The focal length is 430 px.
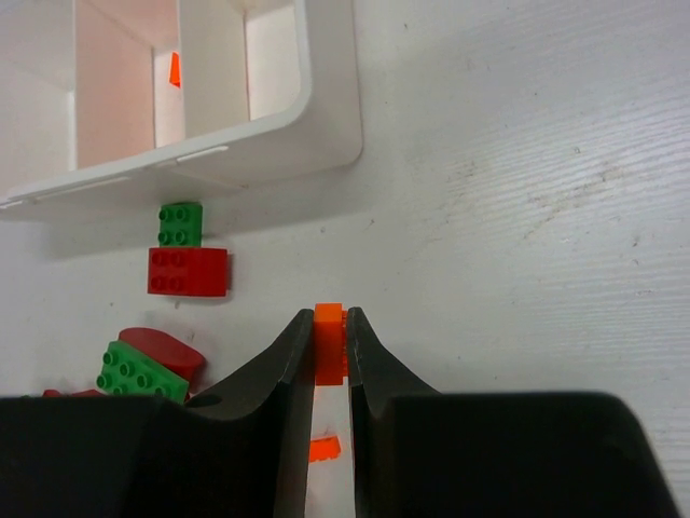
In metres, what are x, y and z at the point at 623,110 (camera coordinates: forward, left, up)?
(0.205, -0.135, 0.074)

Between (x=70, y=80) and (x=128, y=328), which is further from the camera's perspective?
(x=70, y=80)

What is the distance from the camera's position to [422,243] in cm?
24.1

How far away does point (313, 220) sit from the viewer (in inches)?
10.60

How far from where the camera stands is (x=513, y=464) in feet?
0.101

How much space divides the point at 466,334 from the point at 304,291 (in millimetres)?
102

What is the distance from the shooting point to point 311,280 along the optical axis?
0.268 m

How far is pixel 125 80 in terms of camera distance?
0.972 ft

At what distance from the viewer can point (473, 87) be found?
23.3 cm

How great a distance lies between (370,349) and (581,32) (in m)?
0.209

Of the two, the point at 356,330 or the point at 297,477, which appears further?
the point at 356,330

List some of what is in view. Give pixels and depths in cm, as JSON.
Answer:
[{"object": "red lego", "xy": [188, 271], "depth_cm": 27.4}, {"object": "small green lego", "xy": [179, 222], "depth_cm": 30.2}]

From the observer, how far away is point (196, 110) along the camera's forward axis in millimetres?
233

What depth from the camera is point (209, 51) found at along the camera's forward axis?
24.9cm

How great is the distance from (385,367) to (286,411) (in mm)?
25

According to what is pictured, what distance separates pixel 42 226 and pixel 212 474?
1.390 feet

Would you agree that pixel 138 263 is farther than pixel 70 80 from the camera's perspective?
No

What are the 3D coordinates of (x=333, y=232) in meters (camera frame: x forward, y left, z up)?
(0.263, 0.008, 0.018)
